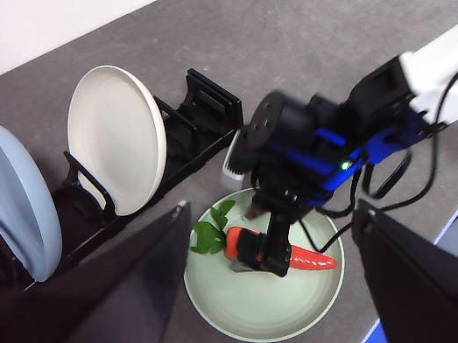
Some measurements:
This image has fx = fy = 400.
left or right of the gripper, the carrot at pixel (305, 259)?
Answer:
right
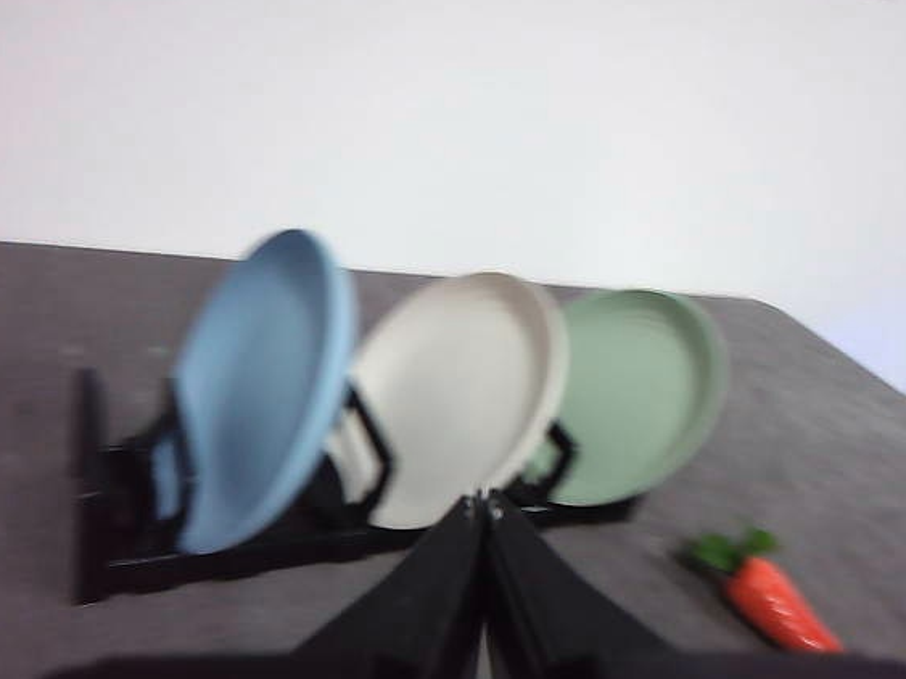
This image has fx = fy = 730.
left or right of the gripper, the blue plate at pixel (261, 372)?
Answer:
left
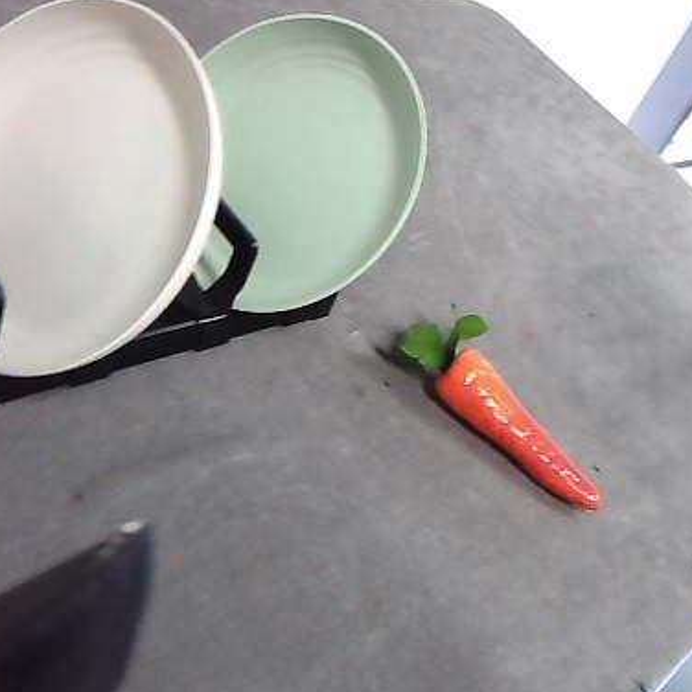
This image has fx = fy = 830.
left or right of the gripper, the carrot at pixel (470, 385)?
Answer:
right
